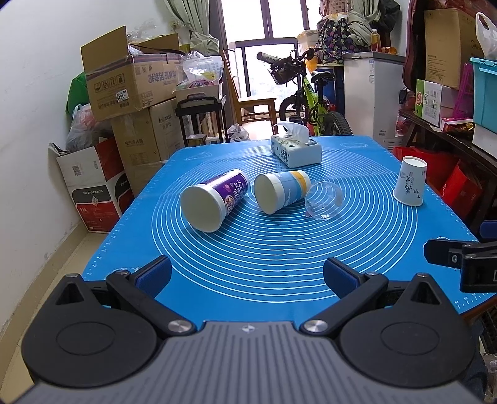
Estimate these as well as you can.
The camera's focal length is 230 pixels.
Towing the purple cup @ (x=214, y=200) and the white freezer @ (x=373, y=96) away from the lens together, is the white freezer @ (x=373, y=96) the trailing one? No
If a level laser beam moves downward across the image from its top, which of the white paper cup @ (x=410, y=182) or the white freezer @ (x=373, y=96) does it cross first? The white freezer
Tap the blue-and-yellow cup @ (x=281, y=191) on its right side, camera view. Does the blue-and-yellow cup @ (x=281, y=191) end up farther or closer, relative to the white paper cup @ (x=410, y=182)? Farther
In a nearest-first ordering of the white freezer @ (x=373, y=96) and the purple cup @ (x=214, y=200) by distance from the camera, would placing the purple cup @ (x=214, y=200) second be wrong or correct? Wrong
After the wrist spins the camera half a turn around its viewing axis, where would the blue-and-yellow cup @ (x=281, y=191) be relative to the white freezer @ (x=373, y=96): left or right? Right
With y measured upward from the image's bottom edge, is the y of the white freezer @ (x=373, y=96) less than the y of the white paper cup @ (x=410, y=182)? No
